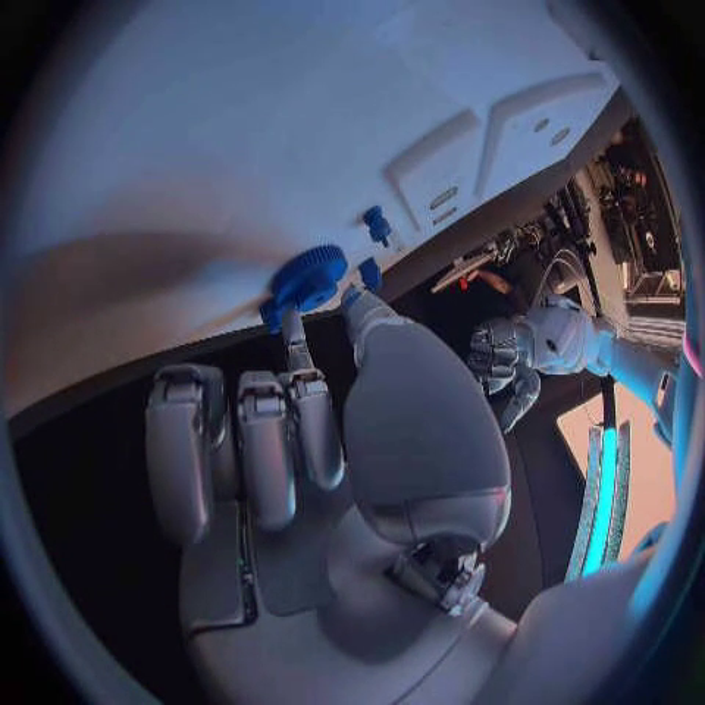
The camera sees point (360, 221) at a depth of 0.120m.
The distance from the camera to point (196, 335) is 0.126m.
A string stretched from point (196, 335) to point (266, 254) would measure 0.083m.
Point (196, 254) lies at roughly 0.066m from the camera.
